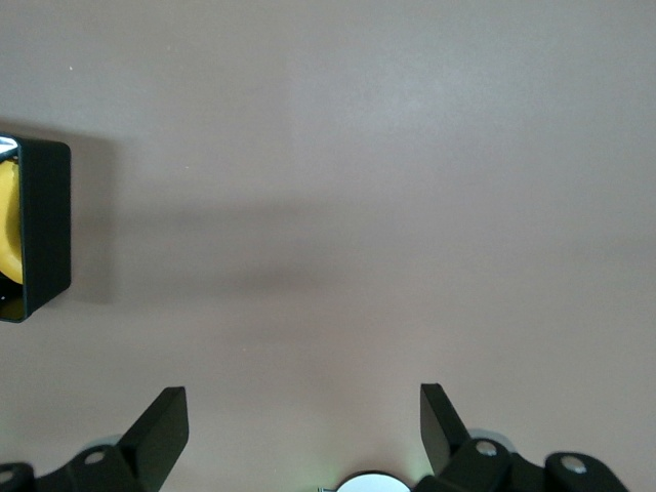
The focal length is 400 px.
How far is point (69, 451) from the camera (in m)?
0.694
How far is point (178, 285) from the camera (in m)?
0.603
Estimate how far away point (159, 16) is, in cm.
50.9
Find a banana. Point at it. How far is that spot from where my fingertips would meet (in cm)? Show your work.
Where the fingertips would meet: at (304, 392), depth ~ 16.4 cm
Banana: at (10, 214), depth ~ 53.4 cm
Ahead = object depth - fingertip depth = 53.4 - 16.4 = 37.0 cm
Right of the fingertips ~ -42.4 cm
Down from the fingertips ~ -10.4 cm
Total distance = sqrt(ahead**2 + right**2 + down**2) = sqrt(37.0**2 + (-42.4)**2 + (-10.4)**2) = 57.2 cm
